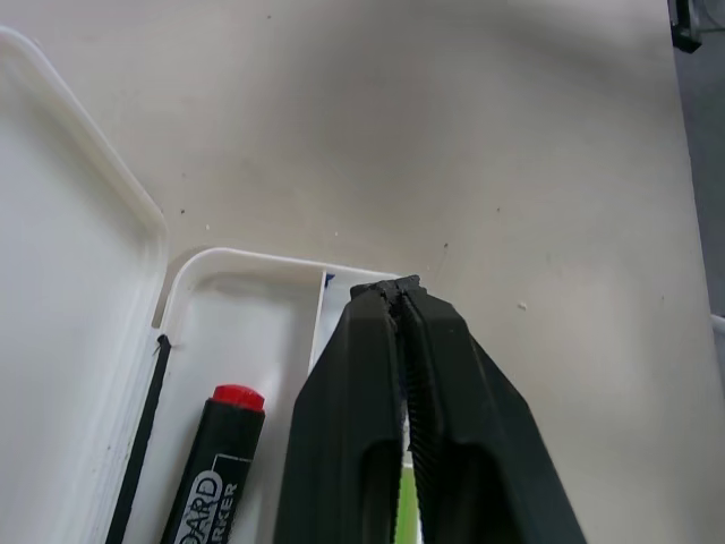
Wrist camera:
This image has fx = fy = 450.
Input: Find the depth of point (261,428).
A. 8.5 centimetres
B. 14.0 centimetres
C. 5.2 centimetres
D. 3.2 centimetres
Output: B
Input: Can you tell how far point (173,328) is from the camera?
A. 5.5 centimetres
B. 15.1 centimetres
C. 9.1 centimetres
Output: B
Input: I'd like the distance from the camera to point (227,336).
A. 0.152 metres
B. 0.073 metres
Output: A
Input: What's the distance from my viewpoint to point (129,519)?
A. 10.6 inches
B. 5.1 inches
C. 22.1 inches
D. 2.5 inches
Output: B
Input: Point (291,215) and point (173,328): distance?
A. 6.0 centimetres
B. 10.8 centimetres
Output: A
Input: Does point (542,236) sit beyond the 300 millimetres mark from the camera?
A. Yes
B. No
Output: B
